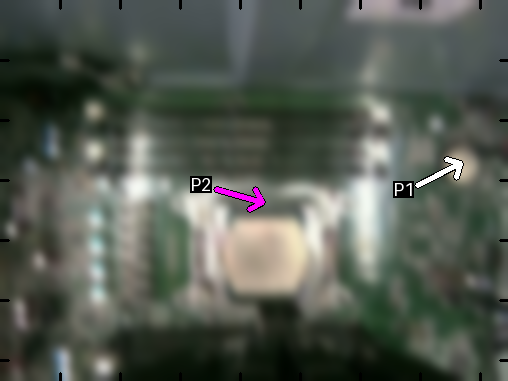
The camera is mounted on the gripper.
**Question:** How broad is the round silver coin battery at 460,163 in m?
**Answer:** 0.021 metres

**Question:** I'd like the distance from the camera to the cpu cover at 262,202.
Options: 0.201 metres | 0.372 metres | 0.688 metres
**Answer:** 0.201 metres

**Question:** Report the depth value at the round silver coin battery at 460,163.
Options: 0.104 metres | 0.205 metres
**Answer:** 0.205 metres

